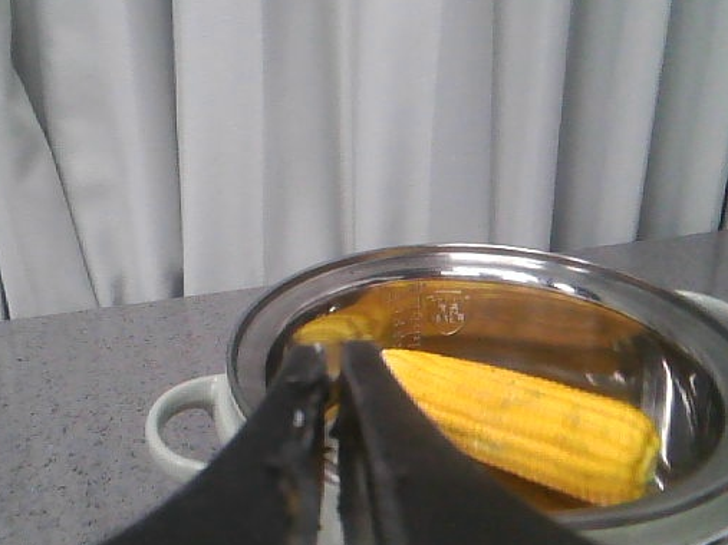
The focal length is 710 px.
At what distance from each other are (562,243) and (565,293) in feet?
1.426

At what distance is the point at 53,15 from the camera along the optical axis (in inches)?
22.81

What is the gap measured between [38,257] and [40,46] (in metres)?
0.187

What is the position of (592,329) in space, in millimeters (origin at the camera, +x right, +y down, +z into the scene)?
(130, 32, 417)

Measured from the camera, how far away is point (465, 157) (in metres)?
0.705

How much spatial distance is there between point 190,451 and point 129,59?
0.324 metres

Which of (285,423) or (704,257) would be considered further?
(704,257)

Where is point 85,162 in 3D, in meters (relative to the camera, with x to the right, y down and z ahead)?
(-0.255, -0.100, 0.634)

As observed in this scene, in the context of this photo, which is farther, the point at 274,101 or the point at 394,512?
the point at 274,101

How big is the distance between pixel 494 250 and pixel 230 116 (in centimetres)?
29.9

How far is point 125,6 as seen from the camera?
559 millimetres

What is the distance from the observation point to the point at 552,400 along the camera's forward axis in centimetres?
37.1

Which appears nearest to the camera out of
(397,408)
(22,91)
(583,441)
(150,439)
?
(397,408)

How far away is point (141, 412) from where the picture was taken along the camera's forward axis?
52.5cm

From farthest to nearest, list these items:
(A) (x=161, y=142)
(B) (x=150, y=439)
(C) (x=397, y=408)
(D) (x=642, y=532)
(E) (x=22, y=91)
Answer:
(A) (x=161, y=142), (E) (x=22, y=91), (B) (x=150, y=439), (D) (x=642, y=532), (C) (x=397, y=408)

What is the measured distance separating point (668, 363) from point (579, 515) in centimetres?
16.4

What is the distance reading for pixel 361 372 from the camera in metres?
0.101

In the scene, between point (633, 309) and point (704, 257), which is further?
point (704, 257)

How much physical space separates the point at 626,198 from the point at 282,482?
0.798m

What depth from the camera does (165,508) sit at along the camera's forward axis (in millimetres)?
67

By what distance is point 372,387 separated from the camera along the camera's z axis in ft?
0.315

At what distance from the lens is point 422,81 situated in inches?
25.79

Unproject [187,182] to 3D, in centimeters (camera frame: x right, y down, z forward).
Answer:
(-16.4, -8.3, 64.5)
